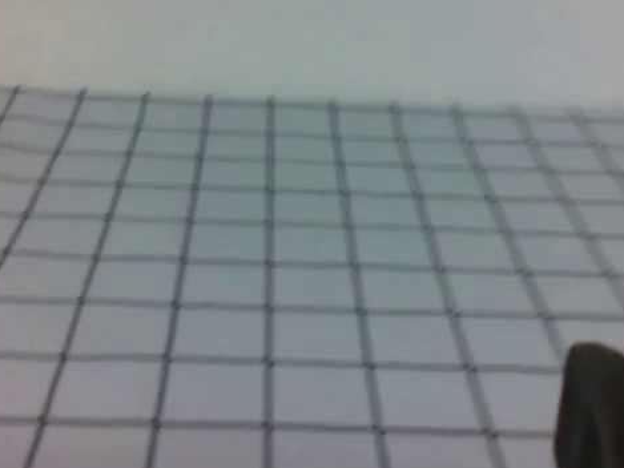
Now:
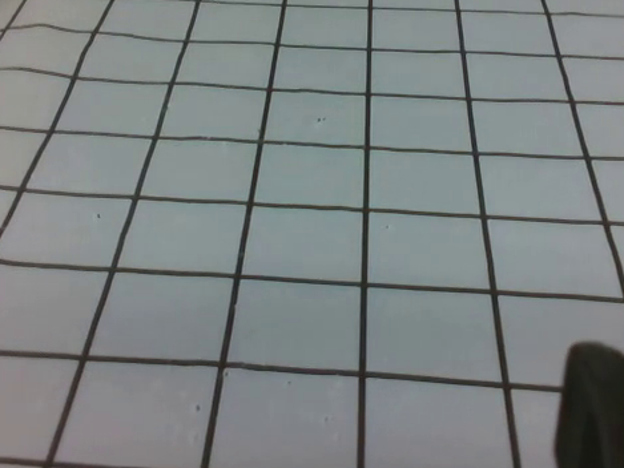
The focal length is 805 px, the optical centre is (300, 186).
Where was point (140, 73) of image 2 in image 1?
[49, 292]
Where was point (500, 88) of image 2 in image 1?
[386, 300]
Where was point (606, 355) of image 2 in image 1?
on the gripper
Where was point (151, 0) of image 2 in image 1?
[62, 218]
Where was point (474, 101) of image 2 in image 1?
[363, 313]
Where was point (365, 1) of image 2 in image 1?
[263, 217]
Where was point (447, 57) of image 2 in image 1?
[338, 271]
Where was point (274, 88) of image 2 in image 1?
[179, 304]
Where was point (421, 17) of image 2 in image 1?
[314, 232]
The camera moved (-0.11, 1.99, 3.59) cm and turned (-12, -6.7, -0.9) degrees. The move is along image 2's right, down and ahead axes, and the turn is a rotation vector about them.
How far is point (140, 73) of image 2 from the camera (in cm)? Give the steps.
Match in image 1: (49, 292)
Lens distortion: small
Without the rotation = (49, 292) rotated by (12, 6.7, 0.9) degrees = (150, 119)
Parallax in y = 119 − 73 = 46 px
Pixels from centre = 119 − 186 = -67 px
Depth = (focal length × move down − pixels from centre × move ahead) / parallax = (805 × 1.99 − (-67) × 3.59) / 46 = (1601.95 − (-240.53)) / 46 = 1842.48 / 46 = 40.1 cm
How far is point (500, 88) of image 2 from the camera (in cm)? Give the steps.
Match in image 1: (386, 300)
Lens distortion: small
Without the rotation = (386, 300) rotated by (12, 6.7, 0.9) degrees = (482, 133)
Parallax in y = 133 − 88 = 45 px
Pixels from centre = 133 − 186 = -53 px
Depth = (focal length × move down − pixels from centre × move ahead) / parallax = (805 × 1.99 − (-53) × 3.59) / 45 = (1601.95 − (-190.27)) / 45 = 1792.22 / 45 = 39.8 cm
